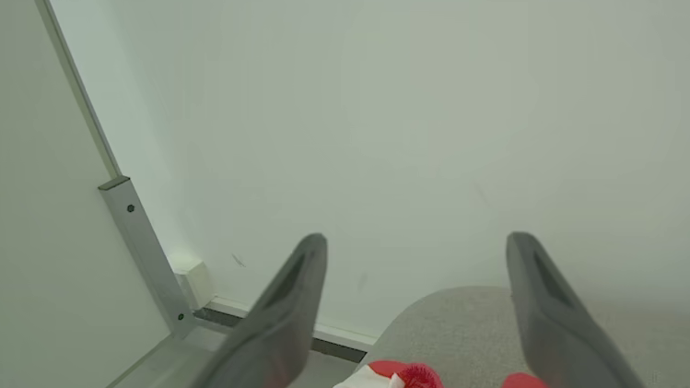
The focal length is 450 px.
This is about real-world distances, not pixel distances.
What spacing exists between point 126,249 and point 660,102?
77.6cm

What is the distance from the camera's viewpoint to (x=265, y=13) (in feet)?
1.927

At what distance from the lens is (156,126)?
786 mm

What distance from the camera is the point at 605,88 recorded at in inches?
15.93

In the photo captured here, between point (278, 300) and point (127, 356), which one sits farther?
point (127, 356)

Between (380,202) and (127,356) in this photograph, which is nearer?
(380,202)

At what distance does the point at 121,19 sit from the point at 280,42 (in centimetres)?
29.5

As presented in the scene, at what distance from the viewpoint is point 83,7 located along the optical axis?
69.7 cm

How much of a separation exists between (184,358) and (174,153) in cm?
39.5

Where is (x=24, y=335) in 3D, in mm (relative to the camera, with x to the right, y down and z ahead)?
(-450, 201, 668)

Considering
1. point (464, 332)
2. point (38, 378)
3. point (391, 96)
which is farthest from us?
point (38, 378)

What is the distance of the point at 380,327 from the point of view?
2.267 ft

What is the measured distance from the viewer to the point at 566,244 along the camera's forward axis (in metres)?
0.477

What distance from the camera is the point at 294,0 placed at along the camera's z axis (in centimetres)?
55.9

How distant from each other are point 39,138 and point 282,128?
32.9 cm

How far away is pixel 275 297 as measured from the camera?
0.294 ft

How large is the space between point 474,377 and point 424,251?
0.278 meters

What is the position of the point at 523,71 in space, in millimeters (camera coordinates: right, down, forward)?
(181, -125, 441)

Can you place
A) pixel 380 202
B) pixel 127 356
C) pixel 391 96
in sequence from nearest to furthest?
pixel 391 96, pixel 380 202, pixel 127 356

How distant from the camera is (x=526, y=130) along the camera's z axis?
0.459m

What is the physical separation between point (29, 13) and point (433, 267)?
0.624 m

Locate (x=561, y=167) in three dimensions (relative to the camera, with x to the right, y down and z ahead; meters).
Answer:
(0.230, -0.030, 0.452)
